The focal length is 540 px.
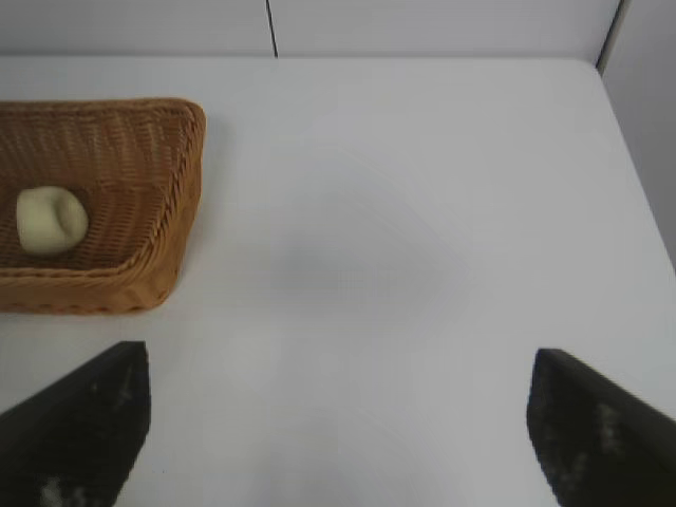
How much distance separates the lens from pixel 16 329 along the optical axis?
0.41 metres

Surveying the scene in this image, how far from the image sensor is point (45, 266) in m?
0.44

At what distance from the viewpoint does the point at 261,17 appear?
622mm

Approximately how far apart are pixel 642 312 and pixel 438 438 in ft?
0.60

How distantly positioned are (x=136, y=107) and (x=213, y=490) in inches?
12.04

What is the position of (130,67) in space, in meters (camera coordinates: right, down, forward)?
(-0.252, -0.208, 0.652)

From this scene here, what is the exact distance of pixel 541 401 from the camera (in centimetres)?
11.6

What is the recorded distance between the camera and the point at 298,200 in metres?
0.49

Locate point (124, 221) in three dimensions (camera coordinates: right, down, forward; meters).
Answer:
(-0.189, -0.018, 0.473)

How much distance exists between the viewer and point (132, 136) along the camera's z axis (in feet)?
1.55

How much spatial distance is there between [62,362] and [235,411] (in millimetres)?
134

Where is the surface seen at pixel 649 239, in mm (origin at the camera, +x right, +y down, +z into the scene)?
(252, -2, 449)

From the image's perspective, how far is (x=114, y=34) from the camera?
650 millimetres

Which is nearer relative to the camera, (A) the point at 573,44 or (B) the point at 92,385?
(B) the point at 92,385

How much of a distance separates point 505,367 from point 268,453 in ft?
0.56

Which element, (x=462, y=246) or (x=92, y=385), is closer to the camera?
(x=92, y=385)

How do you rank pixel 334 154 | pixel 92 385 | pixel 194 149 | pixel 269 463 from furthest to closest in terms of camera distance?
1. pixel 334 154
2. pixel 194 149
3. pixel 269 463
4. pixel 92 385

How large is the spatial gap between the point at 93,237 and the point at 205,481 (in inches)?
9.25

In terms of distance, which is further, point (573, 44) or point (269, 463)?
point (573, 44)

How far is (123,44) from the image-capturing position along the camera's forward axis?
0.66 m

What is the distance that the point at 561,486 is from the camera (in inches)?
4.26

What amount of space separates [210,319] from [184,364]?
0.04 meters

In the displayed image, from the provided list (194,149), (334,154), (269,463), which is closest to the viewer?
(269,463)
